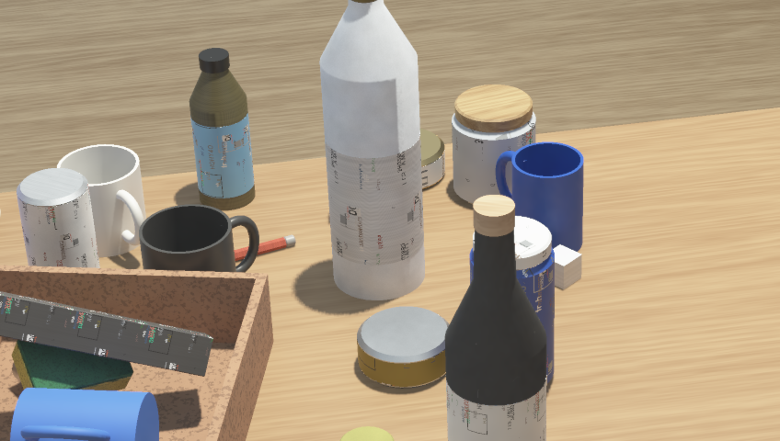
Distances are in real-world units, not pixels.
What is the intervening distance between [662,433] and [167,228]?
1.646 ft

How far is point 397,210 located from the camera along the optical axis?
1.78 meters

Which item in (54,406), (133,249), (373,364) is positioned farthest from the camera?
(133,249)

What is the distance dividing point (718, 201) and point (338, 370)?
0.46 metres

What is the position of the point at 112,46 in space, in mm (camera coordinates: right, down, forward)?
(-566, -356, 3951)

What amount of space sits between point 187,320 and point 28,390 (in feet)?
0.71

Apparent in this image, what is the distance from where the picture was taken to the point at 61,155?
357.5cm

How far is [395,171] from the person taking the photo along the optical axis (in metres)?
1.75

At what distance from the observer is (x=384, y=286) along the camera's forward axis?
1.82 meters

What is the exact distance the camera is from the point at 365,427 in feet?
5.03

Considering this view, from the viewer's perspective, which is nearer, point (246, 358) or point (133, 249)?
point (246, 358)

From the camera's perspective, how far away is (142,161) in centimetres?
354.6

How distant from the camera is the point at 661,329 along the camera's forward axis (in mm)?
1766

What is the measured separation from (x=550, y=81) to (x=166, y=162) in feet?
2.51

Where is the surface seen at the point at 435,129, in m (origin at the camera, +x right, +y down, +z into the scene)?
(0.085, -0.170, 3.605)

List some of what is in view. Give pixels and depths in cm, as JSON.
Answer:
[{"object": "mug", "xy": [547, 188], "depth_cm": 182.7}]

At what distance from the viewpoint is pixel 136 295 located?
1.75 m

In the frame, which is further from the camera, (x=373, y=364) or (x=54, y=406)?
(x=373, y=364)
